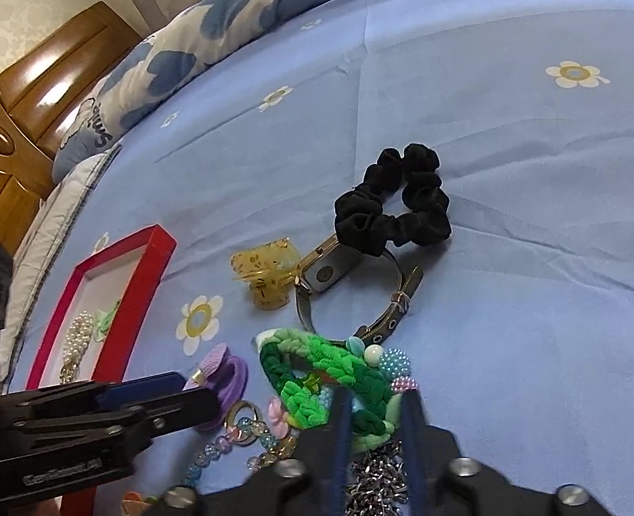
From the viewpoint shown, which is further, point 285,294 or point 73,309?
point 73,309

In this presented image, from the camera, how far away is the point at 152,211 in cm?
41.4

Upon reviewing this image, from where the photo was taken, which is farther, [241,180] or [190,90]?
[190,90]

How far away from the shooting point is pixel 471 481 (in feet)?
0.204

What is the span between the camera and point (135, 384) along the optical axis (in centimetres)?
18.6

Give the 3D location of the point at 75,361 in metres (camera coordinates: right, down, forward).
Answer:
(-0.261, 0.097, 0.310)

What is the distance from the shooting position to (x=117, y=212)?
506 millimetres

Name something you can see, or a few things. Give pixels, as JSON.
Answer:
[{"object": "silver chain", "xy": [376, 513]}, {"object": "green braided band", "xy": [339, 374]}]

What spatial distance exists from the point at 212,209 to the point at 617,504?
1.141ft

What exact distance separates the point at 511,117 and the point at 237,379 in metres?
0.237

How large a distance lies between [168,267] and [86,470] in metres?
0.232

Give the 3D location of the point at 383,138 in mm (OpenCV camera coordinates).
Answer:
(46, -89, 255)

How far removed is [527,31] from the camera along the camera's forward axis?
0.269 meters

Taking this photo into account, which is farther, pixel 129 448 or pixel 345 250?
pixel 345 250

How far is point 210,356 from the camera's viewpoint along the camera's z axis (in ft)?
0.637

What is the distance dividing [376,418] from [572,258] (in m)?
0.111

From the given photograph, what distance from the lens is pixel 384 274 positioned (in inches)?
7.23

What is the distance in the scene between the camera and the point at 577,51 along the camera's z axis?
21.9 centimetres
